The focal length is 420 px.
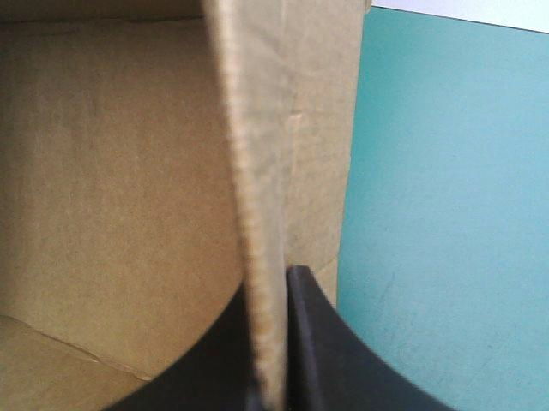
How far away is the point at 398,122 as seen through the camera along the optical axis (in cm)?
39.6

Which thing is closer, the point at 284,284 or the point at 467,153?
the point at 284,284

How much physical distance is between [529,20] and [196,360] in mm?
471

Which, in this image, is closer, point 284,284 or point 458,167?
point 284,284

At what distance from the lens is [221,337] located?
0.081m

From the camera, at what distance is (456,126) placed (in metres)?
0.382

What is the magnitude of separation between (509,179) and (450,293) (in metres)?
0.109

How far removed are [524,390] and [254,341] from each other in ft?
0.954

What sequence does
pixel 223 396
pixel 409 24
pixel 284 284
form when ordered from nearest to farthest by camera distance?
pixel 223 396, pixel 284 284, pixel 409 24

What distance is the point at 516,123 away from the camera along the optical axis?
0.372 meters

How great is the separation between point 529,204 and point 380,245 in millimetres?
121

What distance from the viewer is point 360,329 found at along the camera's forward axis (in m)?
0.326

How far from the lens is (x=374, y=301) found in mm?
332

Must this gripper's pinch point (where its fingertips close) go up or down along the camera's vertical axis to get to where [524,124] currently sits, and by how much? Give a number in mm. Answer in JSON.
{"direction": "up", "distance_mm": 85}

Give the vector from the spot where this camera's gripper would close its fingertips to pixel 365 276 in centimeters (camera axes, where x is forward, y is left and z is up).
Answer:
(22.0, -7.3, -4.1)

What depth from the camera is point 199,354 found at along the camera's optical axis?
2.97 inches

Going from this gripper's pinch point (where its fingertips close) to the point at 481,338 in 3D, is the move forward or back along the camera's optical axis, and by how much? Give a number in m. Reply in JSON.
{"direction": "forward", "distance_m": 0.185}

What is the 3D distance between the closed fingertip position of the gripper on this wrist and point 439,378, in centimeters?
23.8

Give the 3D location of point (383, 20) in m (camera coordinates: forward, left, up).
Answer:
(0.450, -0.115, 0.174)

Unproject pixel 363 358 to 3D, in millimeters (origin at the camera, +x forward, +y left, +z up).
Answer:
(76, -16, -31)

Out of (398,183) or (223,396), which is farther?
(398,183)

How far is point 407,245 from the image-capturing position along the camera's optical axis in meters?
0.346

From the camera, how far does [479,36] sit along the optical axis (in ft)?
1.370

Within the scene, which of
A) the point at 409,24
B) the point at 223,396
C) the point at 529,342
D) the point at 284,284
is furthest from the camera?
the point at 409,24

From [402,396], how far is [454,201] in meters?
0.319

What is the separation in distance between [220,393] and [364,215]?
0.313m

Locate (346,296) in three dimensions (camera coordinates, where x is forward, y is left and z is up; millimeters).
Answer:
(338, -58, -89)
